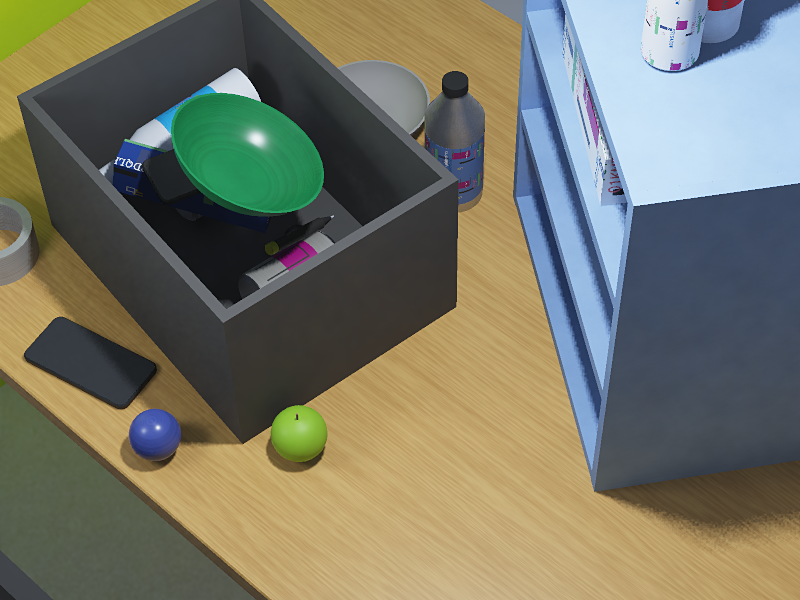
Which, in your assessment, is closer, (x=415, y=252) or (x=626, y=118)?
(x=626, y=118)

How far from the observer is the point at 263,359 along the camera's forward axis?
1.80 m

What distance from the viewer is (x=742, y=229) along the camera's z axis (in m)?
1.52

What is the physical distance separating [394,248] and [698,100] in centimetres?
40.8

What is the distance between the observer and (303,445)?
5.995 feet

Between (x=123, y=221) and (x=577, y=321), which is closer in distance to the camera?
(x=123, y=221)

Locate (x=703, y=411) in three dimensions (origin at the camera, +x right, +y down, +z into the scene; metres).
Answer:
(0.306, 0.113, 1.747)

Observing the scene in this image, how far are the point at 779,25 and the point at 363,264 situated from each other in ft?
1.61

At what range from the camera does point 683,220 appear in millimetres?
1497

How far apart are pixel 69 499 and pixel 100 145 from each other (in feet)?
2.53

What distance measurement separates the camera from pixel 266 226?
1948 mm

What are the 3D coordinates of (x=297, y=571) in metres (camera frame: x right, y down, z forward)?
(-0.106, 0.280, 1.785)

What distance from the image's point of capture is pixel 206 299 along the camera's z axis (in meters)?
1.73

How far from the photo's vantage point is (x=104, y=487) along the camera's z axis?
103.16 inches

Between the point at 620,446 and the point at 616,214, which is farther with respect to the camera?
the point at 620,446

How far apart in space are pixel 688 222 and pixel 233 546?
614mm

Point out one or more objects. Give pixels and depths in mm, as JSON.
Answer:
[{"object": "phone", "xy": [90, 362], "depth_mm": 1941}, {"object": "ball", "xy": [154, 434], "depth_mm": 1829}]

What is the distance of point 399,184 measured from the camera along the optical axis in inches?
75.40
